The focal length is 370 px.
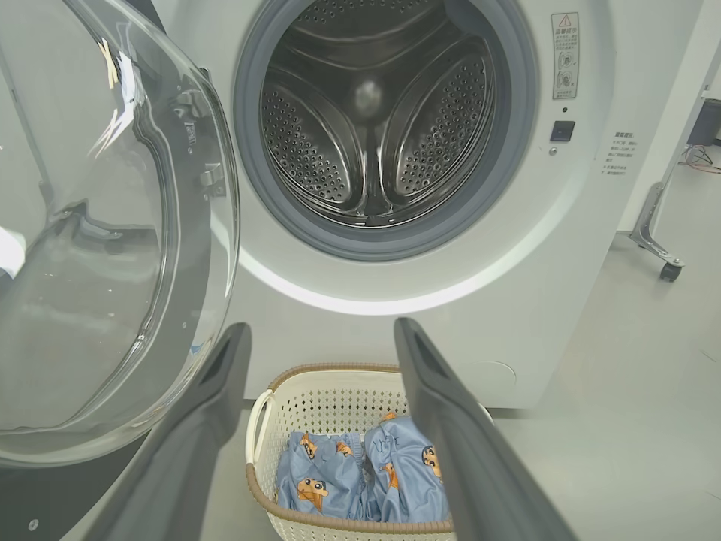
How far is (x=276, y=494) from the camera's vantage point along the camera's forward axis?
465 mm

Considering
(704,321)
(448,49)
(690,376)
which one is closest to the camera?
(448,49)

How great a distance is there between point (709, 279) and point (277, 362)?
1.251 metres

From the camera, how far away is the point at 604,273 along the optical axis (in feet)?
3.684

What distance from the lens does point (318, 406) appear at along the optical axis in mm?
569

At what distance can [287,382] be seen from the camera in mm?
522

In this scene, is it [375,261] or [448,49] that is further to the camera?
[448,49]

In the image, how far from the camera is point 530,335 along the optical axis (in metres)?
0.558

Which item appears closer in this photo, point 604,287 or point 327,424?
point 327,424

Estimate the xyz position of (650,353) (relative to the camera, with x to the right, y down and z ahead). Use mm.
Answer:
(610, 177, 835)

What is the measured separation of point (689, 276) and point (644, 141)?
3.130 feet

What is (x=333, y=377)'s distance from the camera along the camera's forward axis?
55.2 cm

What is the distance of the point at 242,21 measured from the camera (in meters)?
0.375

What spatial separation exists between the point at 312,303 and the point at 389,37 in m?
0.480

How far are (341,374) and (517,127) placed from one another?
1.277 ft

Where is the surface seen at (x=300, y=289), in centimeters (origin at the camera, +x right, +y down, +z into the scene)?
(-8.5, 2.8, 52.3)

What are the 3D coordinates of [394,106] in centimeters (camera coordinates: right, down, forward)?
(6.2, -30.5, 71.4)

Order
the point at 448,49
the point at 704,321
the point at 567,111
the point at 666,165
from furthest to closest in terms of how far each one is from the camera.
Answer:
the point at 666,165, the point at 704,321, the point at 448,49, the point at 567,111

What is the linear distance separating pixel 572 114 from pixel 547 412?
1.631ft

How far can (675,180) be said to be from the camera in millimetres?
1953

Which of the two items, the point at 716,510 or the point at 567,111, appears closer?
the point at 567,111

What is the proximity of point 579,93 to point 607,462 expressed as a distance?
54.1 centimetres

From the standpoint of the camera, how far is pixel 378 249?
0.504 metres
